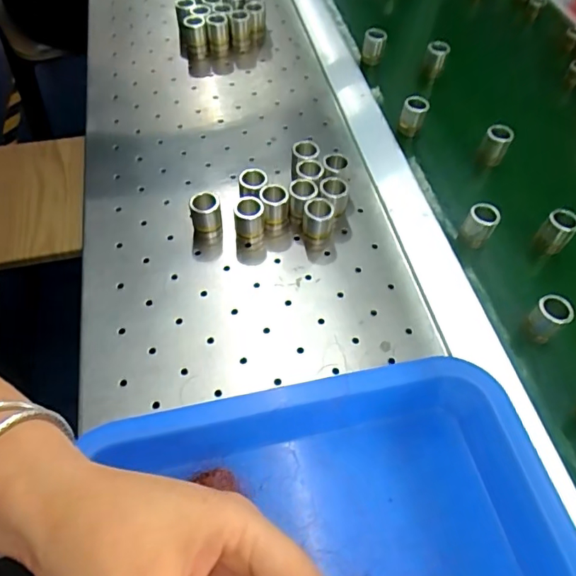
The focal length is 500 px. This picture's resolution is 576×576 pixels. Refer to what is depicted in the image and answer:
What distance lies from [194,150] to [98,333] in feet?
0.628

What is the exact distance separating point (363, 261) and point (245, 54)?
28.9 centimetres

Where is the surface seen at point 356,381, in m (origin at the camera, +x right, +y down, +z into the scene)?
(0.040, 0.055, 0.294)

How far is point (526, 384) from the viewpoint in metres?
0.336

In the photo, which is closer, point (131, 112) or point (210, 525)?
point (210, 525)

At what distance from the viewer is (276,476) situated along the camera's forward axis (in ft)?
0.937

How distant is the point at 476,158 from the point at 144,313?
32.7 centimetres

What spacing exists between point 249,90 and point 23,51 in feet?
2.201

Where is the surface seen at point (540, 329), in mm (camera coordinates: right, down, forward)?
(175, 29, 344)

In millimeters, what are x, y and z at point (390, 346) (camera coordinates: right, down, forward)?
(70, 40, 341)

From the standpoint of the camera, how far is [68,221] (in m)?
0.826

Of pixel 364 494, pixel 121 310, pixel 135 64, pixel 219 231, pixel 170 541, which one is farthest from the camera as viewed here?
pixel 135 64

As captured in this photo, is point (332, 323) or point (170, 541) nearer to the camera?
point (170, 541)

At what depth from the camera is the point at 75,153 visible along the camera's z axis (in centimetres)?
79.9

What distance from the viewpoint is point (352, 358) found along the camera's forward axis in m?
0.338

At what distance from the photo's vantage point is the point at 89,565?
0.168 meters

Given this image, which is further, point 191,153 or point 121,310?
point 191,153

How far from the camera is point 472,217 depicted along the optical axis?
1.266 feet

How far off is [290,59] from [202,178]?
0.610 feet

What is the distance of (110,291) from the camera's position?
359 mm

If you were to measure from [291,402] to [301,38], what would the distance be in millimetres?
420

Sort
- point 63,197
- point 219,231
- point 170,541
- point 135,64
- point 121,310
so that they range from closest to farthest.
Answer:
point 170,541 < point 121,310 < point 219,231 < point 135,64 < point 63,197

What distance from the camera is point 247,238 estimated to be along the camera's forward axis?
0.377 metres
